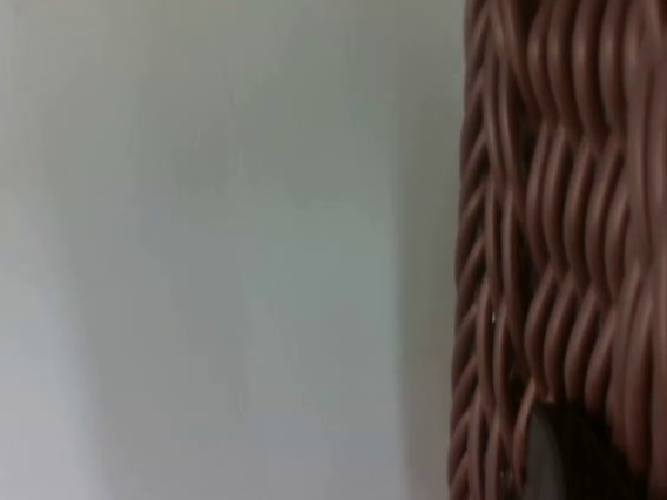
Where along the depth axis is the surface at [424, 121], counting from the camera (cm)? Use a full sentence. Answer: Relative to the camera, the surface at [424, 121] sits at a depth of 22.7 centimeters.
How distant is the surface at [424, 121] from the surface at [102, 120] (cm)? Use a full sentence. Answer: A straight line from the surface at [102, 120] to the surface at [424, 121] would be 9.7 centimeters long.
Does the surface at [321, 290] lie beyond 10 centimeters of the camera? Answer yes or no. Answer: Yes.
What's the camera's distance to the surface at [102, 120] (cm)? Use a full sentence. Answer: From the viewpoint of this photo, the surface at [102, 120] is 18.5 centimeters away.
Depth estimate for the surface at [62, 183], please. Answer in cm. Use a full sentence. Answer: The surface at [62, 183] appears at a camera distance of 18.3 centimeters.
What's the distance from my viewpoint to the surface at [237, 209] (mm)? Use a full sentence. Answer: The surface at [237, 209] appears at a camera distance of 205 millimeters.
